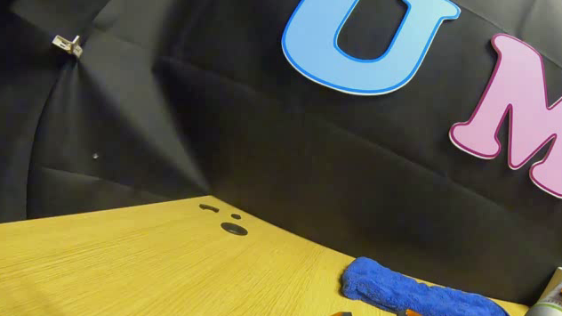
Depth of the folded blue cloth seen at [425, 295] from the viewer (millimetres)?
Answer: The depth is 388 mm.
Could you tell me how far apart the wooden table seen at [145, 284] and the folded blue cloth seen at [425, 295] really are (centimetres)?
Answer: 43.5 cm or so.
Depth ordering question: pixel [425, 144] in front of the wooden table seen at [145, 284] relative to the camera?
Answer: no
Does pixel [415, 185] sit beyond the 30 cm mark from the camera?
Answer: yes
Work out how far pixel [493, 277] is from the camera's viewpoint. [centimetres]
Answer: Approximately 45.5 cm.
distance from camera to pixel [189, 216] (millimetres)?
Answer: 538 mm, roughly.
